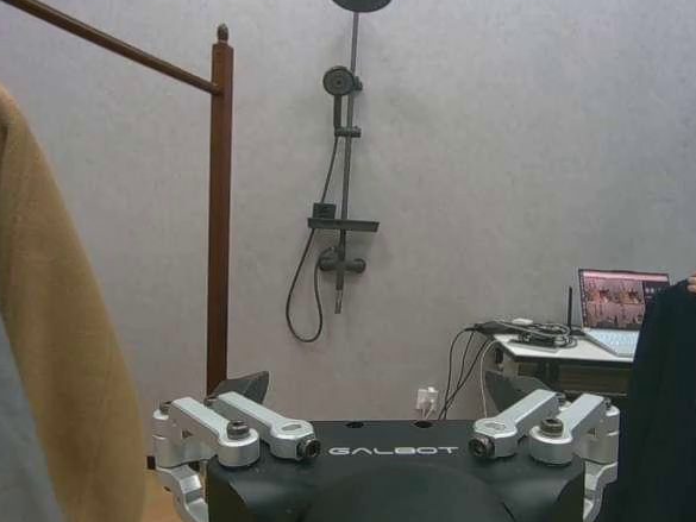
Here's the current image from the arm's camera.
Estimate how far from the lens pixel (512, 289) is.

The distance between the lens and pixel (512, 289) is 193.9cm.

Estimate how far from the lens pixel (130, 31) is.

The distance between the lens and pixel (130, 31) is 191.4cm.

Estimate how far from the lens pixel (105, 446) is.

The distance between the lens and pixel (105, 446) is 47.2cm.

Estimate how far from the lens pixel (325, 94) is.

The distance between the lens and pixel (325, 94) is 190.6cm.

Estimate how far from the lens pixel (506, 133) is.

The distance between the lens and pixel (506, 133) is 189.7cm.

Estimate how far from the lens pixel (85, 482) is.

The distance between the lens and pixel (85, 482) is 46.4cm.

